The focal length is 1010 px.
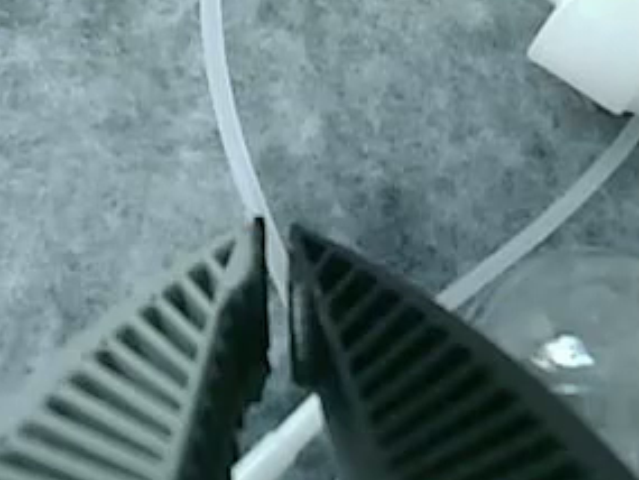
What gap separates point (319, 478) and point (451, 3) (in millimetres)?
82

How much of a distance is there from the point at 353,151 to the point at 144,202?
0.118 ft

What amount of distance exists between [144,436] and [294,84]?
87 millimetres

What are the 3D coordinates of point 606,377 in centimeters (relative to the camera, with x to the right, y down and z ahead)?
(4.5, 2.2, 16.0)

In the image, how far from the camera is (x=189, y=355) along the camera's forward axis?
4.55 inches

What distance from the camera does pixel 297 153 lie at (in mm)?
172

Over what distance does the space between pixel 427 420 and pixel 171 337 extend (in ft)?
0.11

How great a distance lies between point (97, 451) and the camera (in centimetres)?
9.8

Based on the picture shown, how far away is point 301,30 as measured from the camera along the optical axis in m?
0.17

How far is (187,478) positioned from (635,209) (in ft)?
0.34

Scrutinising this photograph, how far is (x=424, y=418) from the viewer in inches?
4.02

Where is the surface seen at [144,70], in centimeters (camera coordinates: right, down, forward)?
(-3.0, -2.9, 17.3)

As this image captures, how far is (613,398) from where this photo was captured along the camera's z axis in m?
0.16

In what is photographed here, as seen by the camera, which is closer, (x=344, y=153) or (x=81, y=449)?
(x=81, y=449)

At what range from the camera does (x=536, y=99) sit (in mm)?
174

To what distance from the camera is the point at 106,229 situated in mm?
170

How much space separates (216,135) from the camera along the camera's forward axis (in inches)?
6.78

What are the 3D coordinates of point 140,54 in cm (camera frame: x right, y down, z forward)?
(-3.1, -3.2, 17.4)

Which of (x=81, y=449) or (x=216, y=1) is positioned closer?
(x=81, y=449)

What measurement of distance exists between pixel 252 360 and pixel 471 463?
0.146 ft
